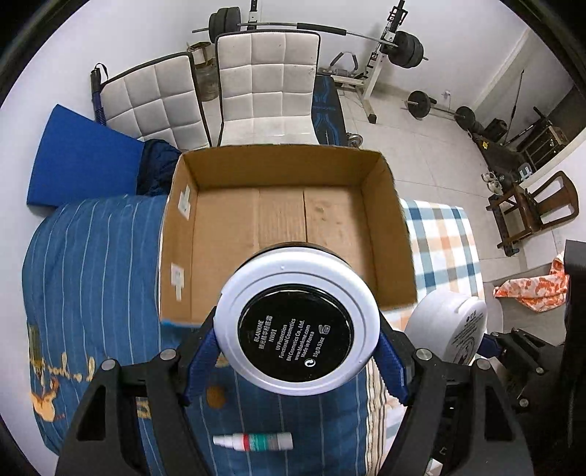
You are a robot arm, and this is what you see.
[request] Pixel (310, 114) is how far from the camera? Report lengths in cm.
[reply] 89.0 centimeters.
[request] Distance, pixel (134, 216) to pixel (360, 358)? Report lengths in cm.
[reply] 44.6 centimeters.
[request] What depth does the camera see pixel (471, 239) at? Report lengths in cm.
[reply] 43.5 centimeters.
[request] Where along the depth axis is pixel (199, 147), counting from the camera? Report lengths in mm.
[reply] 784 millimeters.
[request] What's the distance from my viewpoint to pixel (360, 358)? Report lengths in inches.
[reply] 3.5 inches.
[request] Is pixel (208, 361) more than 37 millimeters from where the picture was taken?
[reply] Yes.
